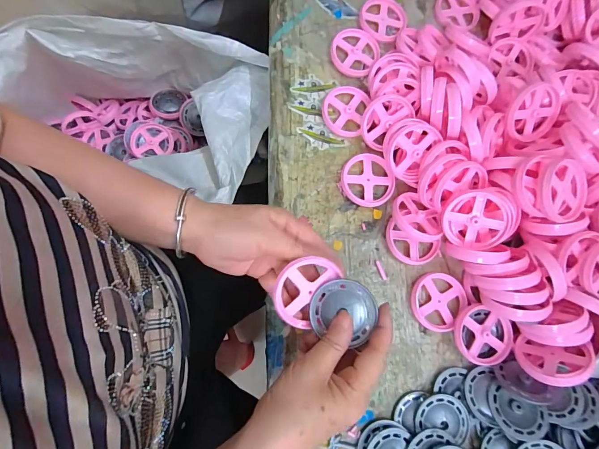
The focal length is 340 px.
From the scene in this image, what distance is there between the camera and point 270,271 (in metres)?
0.324

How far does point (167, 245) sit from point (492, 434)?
1.271 ft

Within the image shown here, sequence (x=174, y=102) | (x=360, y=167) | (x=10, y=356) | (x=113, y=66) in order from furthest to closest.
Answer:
(x=174, y=102), (x=113, y=66), (x=360, y=167), (x=10, y=356)

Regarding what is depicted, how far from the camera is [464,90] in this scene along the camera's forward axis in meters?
0.394

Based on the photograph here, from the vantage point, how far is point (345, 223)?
39.5 centimetres

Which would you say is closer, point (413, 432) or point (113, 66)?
point (413, 432)

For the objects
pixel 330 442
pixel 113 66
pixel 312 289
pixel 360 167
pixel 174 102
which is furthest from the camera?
pixel 174 102

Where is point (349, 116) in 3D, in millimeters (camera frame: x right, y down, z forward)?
(62, -134, 418)

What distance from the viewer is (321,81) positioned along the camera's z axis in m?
0.433

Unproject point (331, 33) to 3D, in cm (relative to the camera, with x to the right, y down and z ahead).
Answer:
(4.2, -25.4, 44.8)

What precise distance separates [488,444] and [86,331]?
0.397 metres

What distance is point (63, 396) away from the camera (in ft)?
0.613

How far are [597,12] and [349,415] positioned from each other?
0.586 meters

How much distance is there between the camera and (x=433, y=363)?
1.228 ft

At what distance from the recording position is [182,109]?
0.591 metres

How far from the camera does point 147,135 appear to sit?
1.782 ft

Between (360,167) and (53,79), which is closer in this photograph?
(360,167)

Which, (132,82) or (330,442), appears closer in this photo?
(330,442)

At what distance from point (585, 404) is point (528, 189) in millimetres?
227

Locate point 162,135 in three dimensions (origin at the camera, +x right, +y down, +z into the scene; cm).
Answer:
(-22.1, -14.4, 54.4)

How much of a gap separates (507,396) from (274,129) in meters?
0.388

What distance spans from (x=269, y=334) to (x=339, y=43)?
1.222 feet

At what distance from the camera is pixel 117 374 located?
22.4 cm
